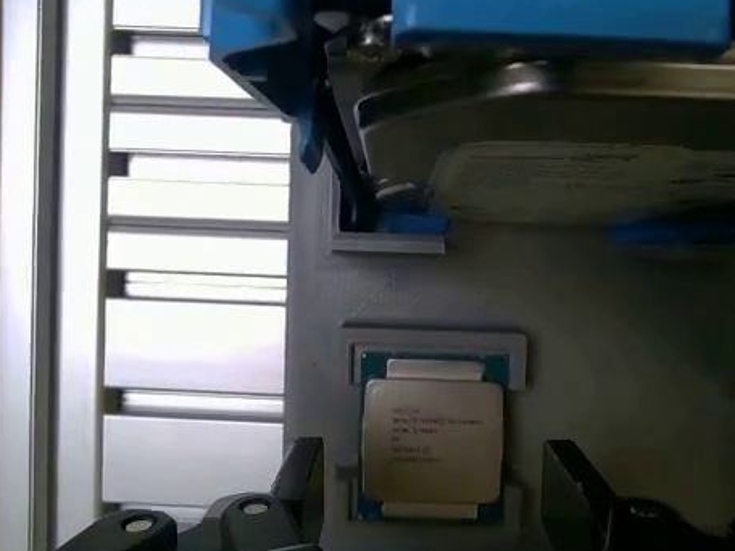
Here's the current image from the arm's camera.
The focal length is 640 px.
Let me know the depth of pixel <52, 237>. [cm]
Depth: 21.1cm.

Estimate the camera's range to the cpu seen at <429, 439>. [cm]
18.6cm from the camera.

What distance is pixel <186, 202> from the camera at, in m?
I'd estimate 0.209m.

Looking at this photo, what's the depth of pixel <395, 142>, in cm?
Pixel <395, 142> sits about 8.0cm away.

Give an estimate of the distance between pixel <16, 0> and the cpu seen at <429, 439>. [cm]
19.0cm or so.

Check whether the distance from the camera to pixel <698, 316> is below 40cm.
Yes

